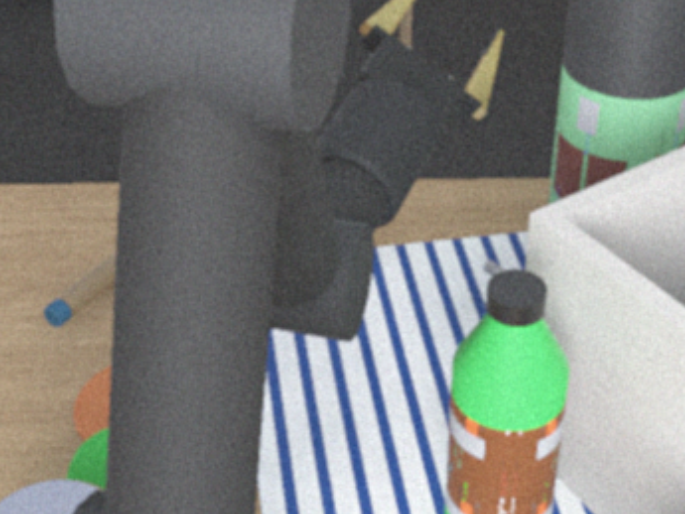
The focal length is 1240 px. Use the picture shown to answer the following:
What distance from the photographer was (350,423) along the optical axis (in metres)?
0.786

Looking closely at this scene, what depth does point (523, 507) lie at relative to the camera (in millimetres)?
676

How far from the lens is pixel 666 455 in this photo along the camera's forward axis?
2.115 ft

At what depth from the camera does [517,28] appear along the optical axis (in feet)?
9.450

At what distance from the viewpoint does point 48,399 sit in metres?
0.807
